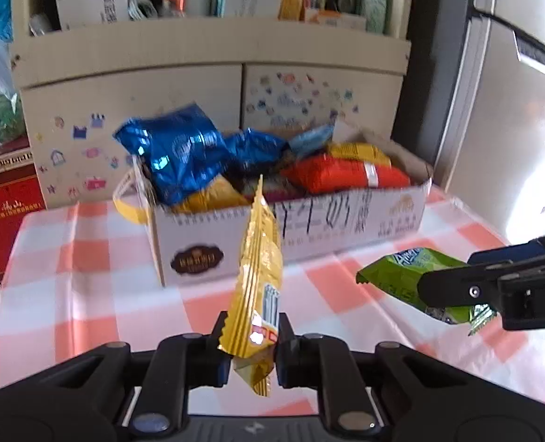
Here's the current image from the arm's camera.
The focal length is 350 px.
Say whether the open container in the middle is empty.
No, it isn't empty
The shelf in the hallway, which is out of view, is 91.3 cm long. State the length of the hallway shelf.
91.3 cm
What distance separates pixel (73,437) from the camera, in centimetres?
5 centimetres.
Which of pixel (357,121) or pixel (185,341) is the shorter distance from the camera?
Pixel (185,341).
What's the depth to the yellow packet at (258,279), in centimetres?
11 centimetres.
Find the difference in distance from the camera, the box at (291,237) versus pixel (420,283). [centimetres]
13 centimetres.
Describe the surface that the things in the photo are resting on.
They are on a table with a pink and white checked covering.
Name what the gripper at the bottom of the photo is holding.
A yellow packet
